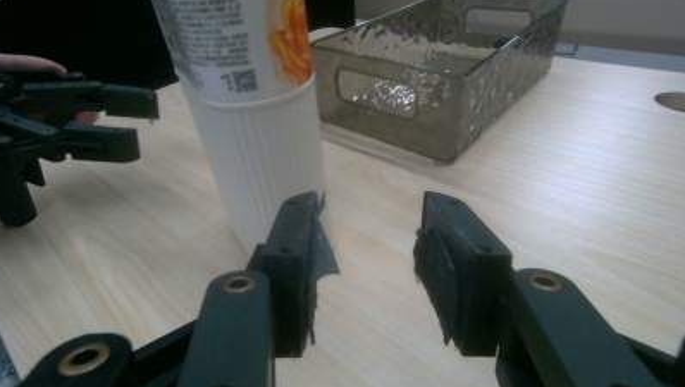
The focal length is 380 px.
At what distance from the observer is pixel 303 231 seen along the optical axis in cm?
8.2

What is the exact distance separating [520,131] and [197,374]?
0.350m

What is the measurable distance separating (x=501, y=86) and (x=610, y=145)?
10.0cm

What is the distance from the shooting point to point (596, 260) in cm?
22.1

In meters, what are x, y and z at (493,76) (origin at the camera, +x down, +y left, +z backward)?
(-0.094, -0.121, -0.302)

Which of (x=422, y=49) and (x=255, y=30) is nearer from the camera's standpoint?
(x=255, y=30)

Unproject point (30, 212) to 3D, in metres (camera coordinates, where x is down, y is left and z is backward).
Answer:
(0.015, 0.246, -0.288)

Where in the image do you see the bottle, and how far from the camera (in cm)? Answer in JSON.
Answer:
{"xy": [252, 112], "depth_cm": 16.7}

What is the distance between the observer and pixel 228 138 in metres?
0.177

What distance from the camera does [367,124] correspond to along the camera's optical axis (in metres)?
0.338

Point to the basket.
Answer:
(441,73)

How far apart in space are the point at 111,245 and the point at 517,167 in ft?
1.015

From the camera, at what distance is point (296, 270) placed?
2.82 inches

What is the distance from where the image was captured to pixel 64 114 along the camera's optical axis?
0.285m

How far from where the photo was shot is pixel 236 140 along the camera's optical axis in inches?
6.98

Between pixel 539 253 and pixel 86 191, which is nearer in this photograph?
pixel 539 253

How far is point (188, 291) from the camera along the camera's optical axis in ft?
0.735

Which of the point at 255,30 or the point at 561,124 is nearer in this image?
the point at 255,30

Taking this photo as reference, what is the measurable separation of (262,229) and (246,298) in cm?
15.1
